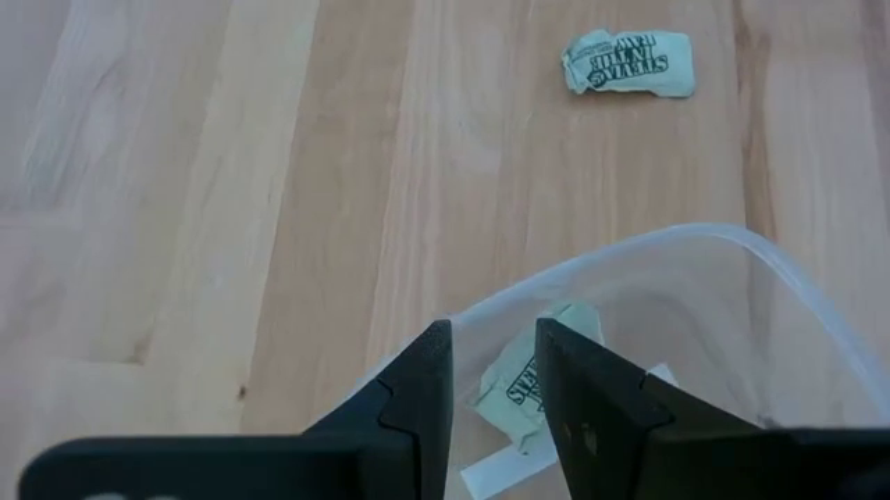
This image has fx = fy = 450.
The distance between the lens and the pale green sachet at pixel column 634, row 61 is 7.3 inches.
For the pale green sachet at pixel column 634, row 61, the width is 1.0 inches.
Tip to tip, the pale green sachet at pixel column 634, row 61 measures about 2.1 inches.
